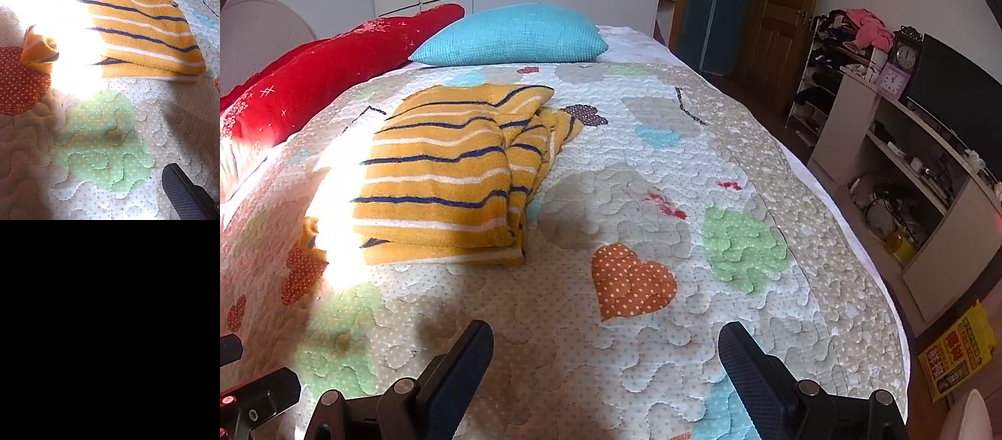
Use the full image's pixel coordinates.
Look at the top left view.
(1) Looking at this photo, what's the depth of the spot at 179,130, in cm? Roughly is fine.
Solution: 20 cm.
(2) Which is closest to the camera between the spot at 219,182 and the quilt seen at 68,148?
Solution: Should be the quilt seen at 68,148.
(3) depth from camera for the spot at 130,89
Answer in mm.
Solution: It's 207 mm away.
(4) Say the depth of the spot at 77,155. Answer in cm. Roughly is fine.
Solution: The depth is 16 cm.
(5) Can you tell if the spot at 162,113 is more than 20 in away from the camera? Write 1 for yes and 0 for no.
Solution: 0
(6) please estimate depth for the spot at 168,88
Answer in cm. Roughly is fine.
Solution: Close to 22 cm.
